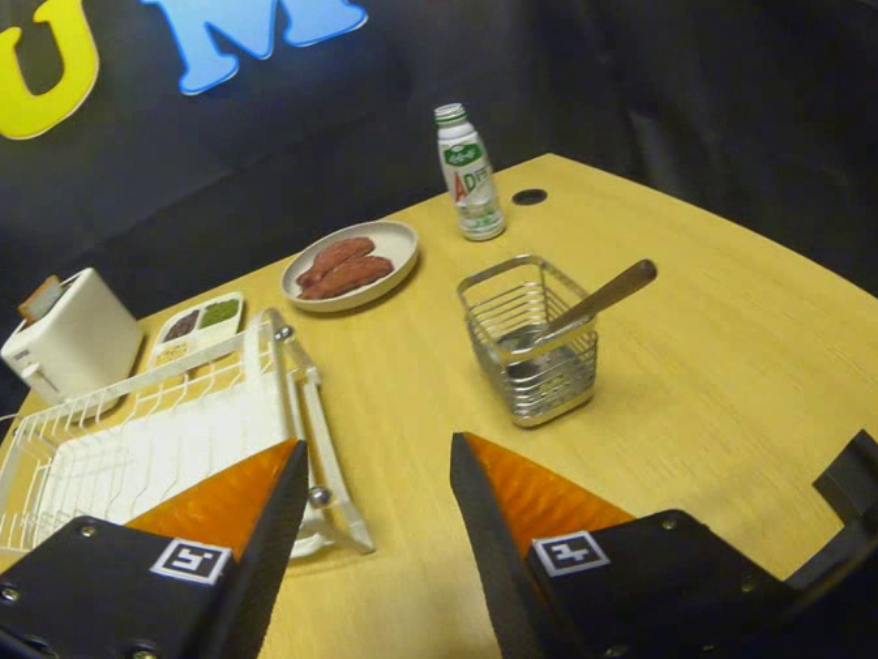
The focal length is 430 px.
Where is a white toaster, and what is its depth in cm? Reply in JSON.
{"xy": [72, 351], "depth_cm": 42.9}
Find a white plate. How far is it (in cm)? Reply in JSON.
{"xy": [392, 236], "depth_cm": 61.0}
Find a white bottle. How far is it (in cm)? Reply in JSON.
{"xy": [466, 168], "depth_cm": 47.6}
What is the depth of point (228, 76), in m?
0.638
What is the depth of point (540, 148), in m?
0.786
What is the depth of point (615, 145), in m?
0.806
